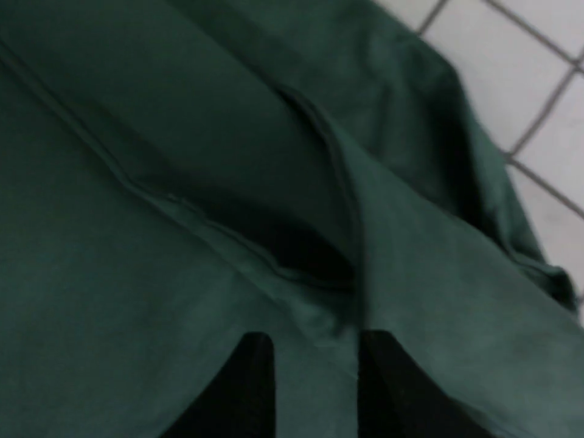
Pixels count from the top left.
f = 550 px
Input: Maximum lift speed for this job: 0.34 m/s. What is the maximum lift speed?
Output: 0.34 m/s
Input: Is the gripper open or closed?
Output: The gripper is open.
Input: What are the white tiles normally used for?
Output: Covering floors or walls
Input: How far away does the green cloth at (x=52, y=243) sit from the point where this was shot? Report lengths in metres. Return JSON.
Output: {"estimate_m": 0.217}
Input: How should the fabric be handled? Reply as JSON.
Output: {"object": "fabric", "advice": "Pinch a raised fold or edge gently and lift slowly to avoid snagging."}
